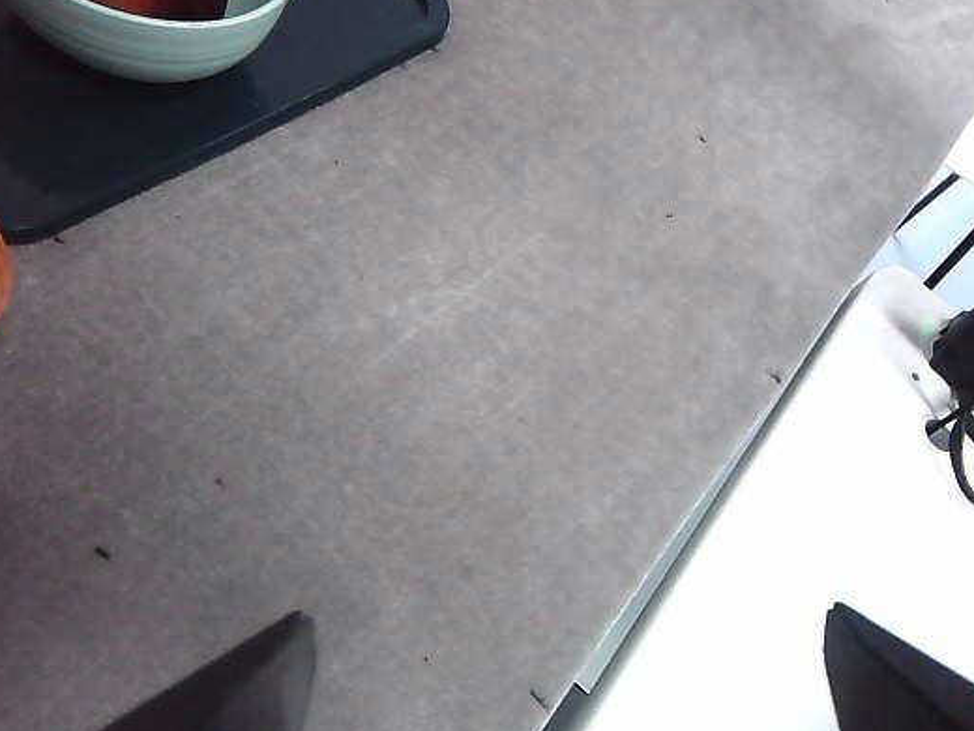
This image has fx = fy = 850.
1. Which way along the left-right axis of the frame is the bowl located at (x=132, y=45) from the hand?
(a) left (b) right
a
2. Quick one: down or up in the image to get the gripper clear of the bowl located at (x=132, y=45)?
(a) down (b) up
a
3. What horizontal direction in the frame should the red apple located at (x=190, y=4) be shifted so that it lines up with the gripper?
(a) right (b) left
a
